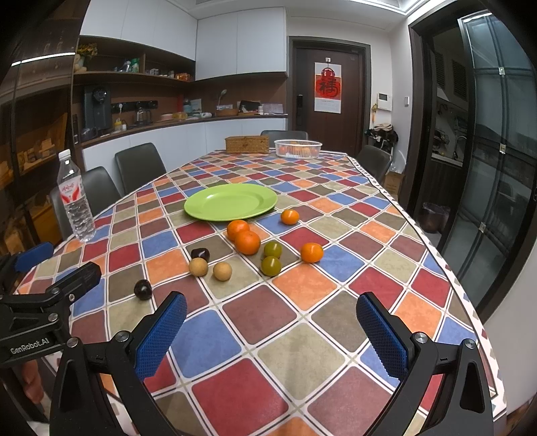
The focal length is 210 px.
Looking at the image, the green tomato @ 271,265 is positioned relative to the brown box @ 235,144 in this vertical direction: down.
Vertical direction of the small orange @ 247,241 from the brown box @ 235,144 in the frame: down
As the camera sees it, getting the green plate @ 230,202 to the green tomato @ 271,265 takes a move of 0.101 m to the right, 0.117 m down and 0.223 m back.
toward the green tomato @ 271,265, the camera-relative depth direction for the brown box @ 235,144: closer
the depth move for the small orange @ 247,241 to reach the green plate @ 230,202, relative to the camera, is farther
